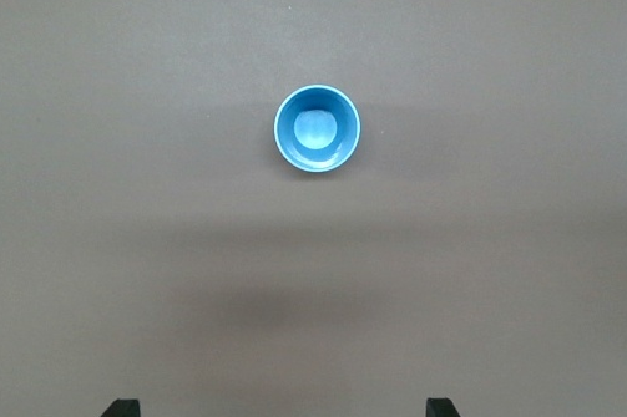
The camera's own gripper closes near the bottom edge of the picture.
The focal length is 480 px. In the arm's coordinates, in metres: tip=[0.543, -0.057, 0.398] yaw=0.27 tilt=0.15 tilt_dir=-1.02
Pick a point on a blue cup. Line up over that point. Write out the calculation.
Blue cup: at (318, 127)
Going straight down, the gripper lands at: (291, 200)
Offset right in the image ≈ 0.033 m
Offset up in the image ≈ 0.081 m
Image right, in the arm's axes = (cos(yaw), sin(yaw)) = (cos(0.27), sin(0.27)) = (0.964, 0.267)
Image up, in the arm's axes = (-sin(yaw), cos(yaw)) = (-0.267, 0.964)
Move = offset right × image right + offset up × image up = 0.033 × (0.964, 0.267) + 0.081 × (-0.267, 0.964) = (0.010, 0.087) m
Goal = tip + move = (0.543, -0.057) + (0.010, 0.087) = (0.553, 0.030) m
Length of the move = √(0.010² + 0.087²) = 0.088 m
Lined up before the move (within 0.02 m)? 0.088 ≥ 0.02, so no
